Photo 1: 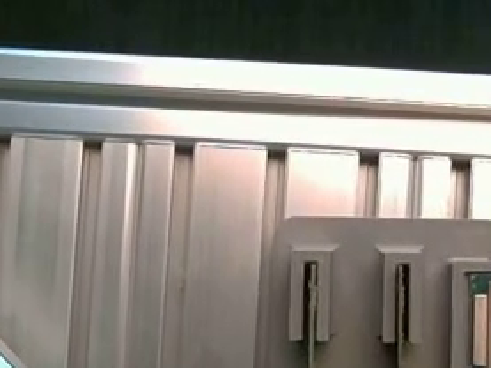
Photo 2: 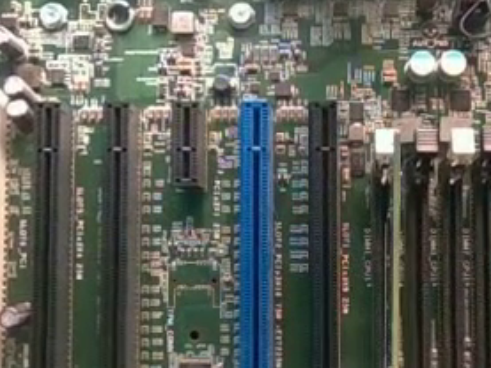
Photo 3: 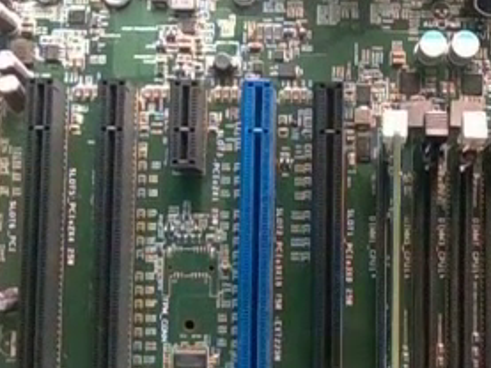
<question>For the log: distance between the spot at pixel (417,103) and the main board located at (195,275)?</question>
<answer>Approx. 8.2cm</answer>
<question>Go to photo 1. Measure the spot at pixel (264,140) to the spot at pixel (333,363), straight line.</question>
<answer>Approx. 10.1cm</answer>
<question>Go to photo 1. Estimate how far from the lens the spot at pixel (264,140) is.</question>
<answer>Approx. 31.0cm</answer>
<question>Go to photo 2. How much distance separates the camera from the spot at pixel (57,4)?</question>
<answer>Approx. 23.2cm</answer>
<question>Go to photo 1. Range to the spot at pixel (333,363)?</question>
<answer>Approx. 28.6cm</answer>
